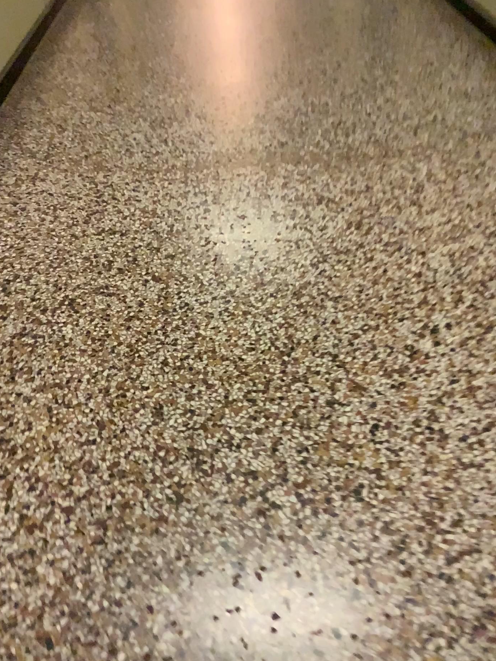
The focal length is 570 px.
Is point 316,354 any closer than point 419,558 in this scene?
No

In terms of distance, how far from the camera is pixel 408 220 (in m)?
2.05

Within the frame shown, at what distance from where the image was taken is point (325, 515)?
124cm

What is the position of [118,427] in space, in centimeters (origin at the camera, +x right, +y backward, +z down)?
(-33, -143, 24)

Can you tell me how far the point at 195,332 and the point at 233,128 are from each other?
4.54 feet

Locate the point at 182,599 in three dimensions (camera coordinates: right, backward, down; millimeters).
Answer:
(-129, -1123, 529)

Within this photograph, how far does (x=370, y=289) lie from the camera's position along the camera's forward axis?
1.78 meters

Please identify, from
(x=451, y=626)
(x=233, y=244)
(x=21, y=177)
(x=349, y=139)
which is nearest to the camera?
(x=451, y=626)

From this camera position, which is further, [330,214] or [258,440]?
[330,214]

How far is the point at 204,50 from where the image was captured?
3471 mm

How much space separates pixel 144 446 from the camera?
139 centimetres

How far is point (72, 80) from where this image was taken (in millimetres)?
3165

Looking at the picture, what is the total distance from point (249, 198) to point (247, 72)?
1.37 meters

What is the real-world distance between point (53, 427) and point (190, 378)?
0.37 meters

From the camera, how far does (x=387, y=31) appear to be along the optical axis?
11.7 feet

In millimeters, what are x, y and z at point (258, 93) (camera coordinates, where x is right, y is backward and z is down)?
(52, -2967, -1235)

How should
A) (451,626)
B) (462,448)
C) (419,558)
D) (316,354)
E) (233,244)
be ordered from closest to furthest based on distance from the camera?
(451,626)
(419,558)
(462,448)
(316,354)
(233,244)

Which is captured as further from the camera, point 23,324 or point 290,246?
point 290,246

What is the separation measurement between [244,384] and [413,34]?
9.70 ft

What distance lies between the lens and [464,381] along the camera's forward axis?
1499 mm

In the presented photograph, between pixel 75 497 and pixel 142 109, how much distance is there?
7.08 ft

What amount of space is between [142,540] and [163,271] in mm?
927

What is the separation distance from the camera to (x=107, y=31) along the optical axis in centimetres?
376
